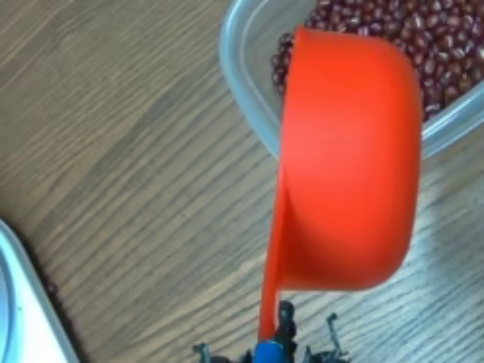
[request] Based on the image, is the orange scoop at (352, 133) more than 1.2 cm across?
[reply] Yes.
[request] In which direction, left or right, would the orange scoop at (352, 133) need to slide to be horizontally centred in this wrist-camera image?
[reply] left
